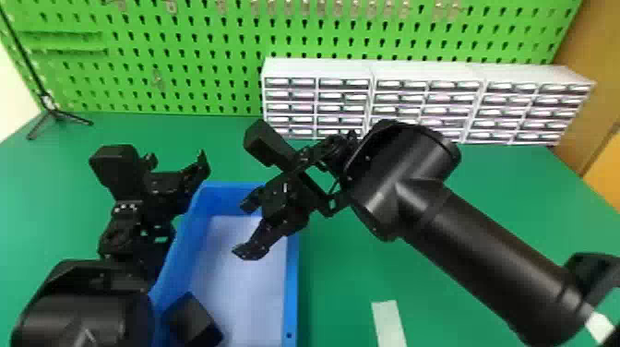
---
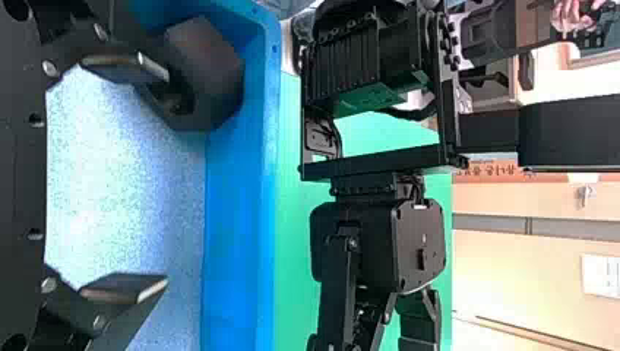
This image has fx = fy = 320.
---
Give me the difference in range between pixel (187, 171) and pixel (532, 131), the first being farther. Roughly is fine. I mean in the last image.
Approx. 20 cm.
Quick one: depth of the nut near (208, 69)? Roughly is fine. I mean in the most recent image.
Approx. 27 cm.
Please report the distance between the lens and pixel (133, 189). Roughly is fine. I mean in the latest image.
Approx. 29 cm.
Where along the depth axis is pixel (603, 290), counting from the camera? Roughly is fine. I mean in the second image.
Approx. 175 cm.
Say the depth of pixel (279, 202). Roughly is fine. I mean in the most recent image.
Approx. 43 cm.
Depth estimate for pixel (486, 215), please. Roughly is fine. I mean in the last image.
Approx. 218 cm.
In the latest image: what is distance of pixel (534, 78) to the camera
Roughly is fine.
Approx. 200 cm.
